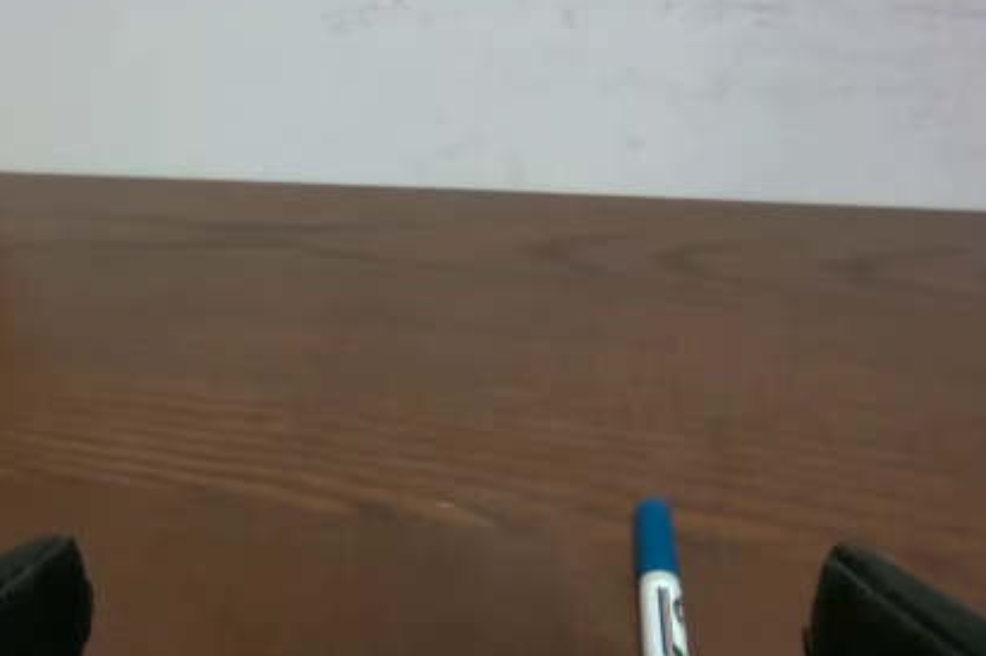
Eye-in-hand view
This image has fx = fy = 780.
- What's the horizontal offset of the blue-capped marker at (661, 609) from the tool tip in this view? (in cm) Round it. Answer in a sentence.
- I'd say 8cm to the right.
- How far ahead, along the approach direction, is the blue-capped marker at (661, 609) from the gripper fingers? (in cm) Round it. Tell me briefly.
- 12cm or so.
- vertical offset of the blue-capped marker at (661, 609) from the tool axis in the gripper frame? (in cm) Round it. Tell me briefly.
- Should be 14cm down.
